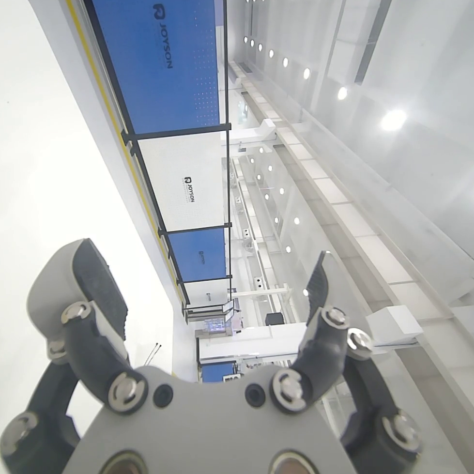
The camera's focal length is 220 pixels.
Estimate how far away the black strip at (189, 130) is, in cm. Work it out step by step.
Actual size ~ 99.8 cm
Endpoints: (129, 138), (231, 126)
Size in pixels = sqrt((231 - 129)**2 + (138 - 126)**2) = 103 px
Distance from the camera = focal length * actual size / size in pixels = 220 * 99.8 / 103 = 213.2 cm
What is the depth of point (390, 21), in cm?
294.8
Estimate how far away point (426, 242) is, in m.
2.830
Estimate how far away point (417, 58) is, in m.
2.677
